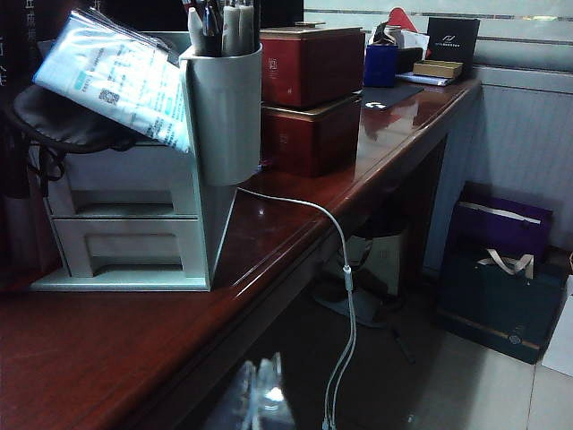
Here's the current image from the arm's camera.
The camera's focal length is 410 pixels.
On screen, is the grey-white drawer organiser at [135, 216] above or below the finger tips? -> above
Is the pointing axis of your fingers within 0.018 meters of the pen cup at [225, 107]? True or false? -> false
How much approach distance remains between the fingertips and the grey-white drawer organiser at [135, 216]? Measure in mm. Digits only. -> 214
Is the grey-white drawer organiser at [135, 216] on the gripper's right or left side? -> left
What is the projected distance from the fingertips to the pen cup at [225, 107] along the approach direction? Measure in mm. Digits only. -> 224
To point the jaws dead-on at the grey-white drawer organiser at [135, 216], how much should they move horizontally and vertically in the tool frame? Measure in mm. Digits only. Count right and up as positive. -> -121, -92
